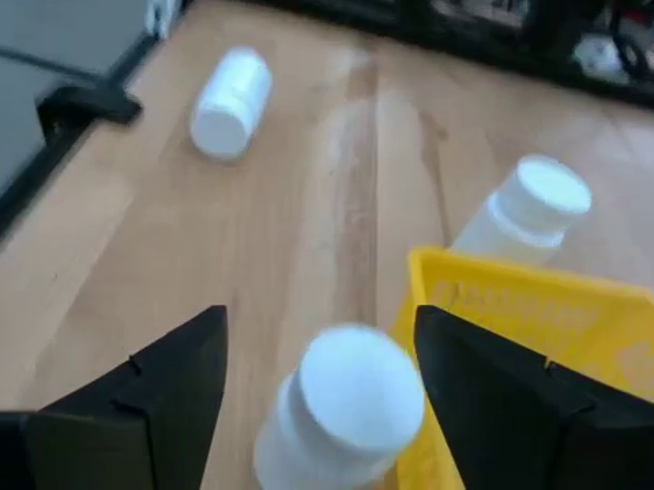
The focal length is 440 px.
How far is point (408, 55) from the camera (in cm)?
43.3
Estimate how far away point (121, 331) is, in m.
0.192
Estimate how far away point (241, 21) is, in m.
0.414
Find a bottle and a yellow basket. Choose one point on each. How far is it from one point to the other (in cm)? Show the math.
Bottle: at (515, 230), depth: about 20.6 cm
Yellow basket: at (594, 321), depth: about 19.1 cm
Offset across the image: about 4.8 cm
Depth offset = 20.6 - 19.1 = 1.5 cm
Total distance = sqrt(offset across the image^2 + depth offset^2) = sqrt(4.8^2 + 1.5^2) = 5.0 cm
